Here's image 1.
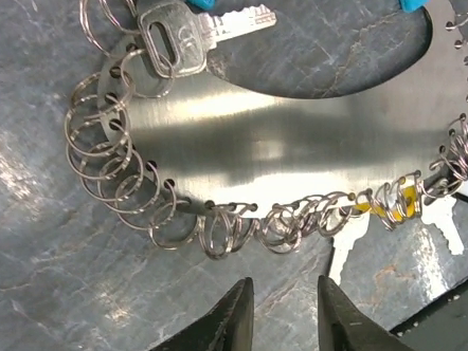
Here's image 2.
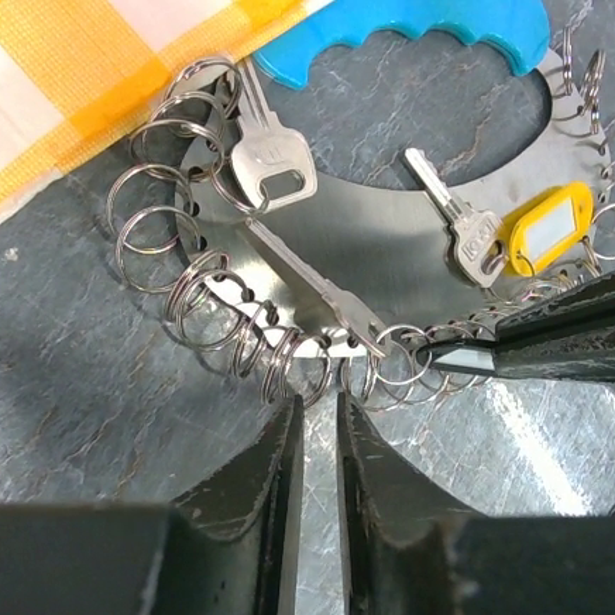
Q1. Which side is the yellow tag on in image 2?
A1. Right.

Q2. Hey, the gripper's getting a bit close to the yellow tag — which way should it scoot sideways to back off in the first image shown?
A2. Left.

